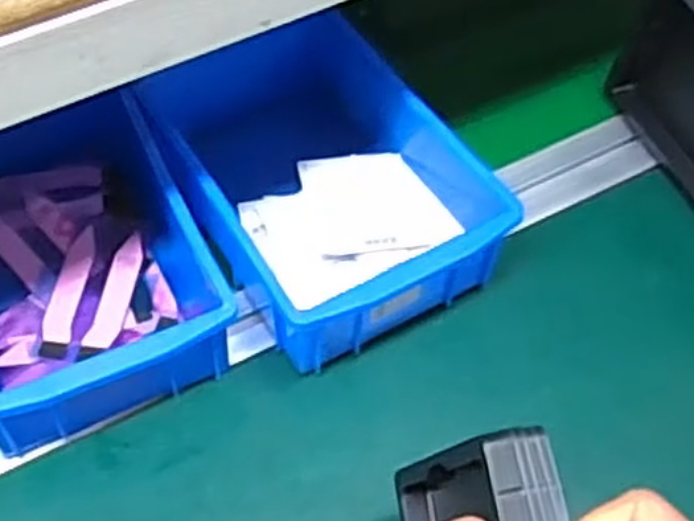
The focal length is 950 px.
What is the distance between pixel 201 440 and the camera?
0.462 m

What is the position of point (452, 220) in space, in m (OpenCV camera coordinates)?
(0.058, -0.022, 0.525)

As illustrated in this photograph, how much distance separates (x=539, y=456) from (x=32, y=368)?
0.864 ft

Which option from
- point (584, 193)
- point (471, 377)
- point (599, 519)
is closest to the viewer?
point (599, 519)

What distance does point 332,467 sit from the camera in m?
0.464

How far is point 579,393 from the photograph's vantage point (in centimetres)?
49.4

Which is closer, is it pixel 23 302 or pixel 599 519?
pixel 599 519

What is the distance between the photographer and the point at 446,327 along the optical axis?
0.504 m

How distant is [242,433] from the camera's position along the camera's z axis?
0.467 meters

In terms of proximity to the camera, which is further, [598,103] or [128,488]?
[598,103]

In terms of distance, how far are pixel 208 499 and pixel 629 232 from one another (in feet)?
0.929

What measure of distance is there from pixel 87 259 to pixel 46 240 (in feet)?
0.092

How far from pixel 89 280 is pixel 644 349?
0.296m

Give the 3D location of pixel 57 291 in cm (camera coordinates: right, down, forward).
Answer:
(-15.4, 1.7, 49.7)

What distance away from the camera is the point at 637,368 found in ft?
1.662

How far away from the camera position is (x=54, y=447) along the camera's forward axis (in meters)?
0.460

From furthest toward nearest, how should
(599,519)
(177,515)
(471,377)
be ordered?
(471,377) > (177,515) > (599,519)

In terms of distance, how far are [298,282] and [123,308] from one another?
9.4cm

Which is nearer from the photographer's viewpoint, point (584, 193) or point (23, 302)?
point (23, 302)

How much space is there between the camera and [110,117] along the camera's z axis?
526mm

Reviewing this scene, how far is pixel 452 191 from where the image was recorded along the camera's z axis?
0.530 metres

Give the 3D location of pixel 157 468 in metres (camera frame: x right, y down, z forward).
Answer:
(-0.091, 0.100, 0.454)

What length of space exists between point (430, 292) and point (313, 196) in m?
0.086
